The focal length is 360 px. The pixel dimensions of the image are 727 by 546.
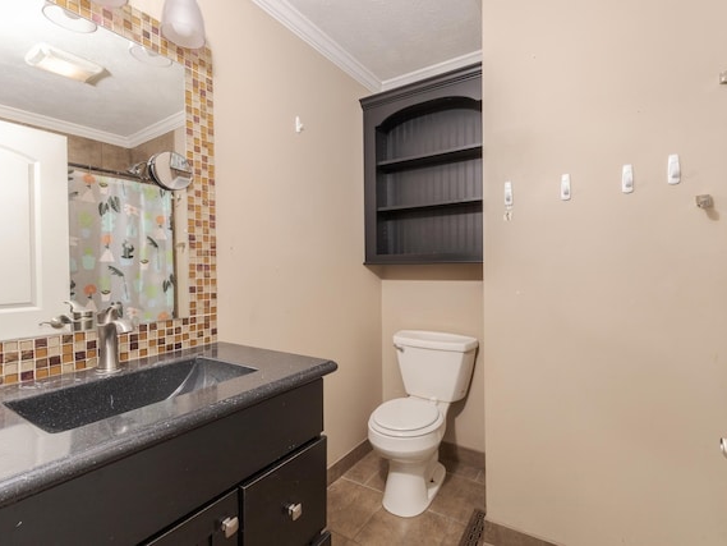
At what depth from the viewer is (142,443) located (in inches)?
25.7

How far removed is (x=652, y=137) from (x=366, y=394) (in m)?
1.94

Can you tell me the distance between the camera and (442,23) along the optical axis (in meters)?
1.77

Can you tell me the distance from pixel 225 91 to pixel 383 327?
1.64m

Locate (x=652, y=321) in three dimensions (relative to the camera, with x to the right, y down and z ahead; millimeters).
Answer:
(1024, 172, 1213)

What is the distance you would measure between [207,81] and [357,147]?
1017 mm

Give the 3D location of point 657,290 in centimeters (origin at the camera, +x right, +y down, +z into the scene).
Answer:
(103, 6, 120)

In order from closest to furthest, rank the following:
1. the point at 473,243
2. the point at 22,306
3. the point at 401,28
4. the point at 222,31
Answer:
1. the point at 22,306
2. the point at 222,31
3. the point at 401,28
4. the point at 473,243

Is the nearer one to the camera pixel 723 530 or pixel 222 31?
pixel 723 530

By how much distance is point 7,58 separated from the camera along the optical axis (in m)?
1.01

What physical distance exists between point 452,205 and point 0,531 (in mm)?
1989

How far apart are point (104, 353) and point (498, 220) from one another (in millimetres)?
1478

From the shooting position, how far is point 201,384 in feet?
3.91

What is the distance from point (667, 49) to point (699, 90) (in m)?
0.18

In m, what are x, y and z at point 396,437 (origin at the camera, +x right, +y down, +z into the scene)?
(0.16, 0.75, 1.63)

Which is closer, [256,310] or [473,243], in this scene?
[256,310]

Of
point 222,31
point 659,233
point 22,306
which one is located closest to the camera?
point 22,306

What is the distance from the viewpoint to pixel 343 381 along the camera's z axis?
2.10 meters

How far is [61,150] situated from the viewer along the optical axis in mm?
1087

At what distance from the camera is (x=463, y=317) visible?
213 centimetres

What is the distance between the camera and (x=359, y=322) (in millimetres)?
2258

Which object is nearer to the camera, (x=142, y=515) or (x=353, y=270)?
(x=142, y=515)

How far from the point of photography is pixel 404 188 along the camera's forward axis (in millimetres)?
2392
